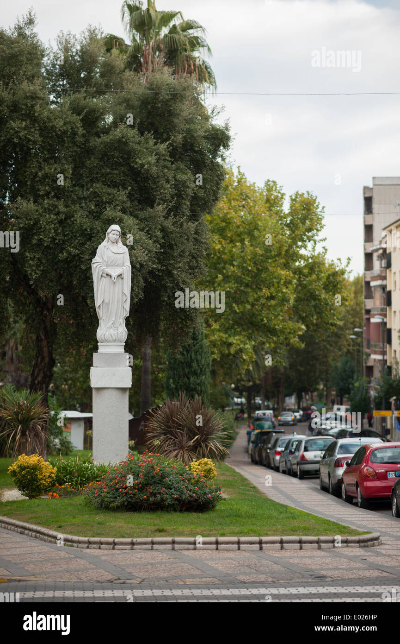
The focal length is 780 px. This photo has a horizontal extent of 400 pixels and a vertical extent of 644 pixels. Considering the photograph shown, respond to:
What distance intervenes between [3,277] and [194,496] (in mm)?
11139

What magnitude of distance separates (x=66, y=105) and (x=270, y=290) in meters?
19.8

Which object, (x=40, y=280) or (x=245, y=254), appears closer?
(x=40, y=280)

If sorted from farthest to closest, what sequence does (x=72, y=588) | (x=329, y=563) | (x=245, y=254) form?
(x=245, y=254) > (x=329, y=563) > (x=72, y=588)

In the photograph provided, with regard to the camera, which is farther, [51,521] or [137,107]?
[137,107]

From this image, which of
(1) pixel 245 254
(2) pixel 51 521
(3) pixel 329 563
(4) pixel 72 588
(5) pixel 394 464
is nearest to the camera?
(4) pixel 72 588

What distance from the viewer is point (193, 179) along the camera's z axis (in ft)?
78.0

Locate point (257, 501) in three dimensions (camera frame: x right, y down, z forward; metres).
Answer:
(1.15, 3.59, 15.69)

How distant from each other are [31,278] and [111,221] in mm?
2647

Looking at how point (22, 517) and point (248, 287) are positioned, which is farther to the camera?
point (248, 287)

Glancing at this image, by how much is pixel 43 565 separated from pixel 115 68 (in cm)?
1761

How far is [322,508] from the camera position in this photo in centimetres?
1677

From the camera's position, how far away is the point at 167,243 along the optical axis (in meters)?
22.2

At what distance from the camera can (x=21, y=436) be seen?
1894 centimetres

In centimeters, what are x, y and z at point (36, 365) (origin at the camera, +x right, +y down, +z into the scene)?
(-490, 131, 2348)

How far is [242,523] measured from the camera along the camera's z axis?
39.7 feet

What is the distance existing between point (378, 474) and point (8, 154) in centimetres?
1290

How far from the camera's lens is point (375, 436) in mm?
35625

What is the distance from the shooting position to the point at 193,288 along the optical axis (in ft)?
79.2

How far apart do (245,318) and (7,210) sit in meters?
19.3

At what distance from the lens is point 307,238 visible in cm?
4841

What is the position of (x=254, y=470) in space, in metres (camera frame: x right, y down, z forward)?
(2.12, 5.76, 30.45)

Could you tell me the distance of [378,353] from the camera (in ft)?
241
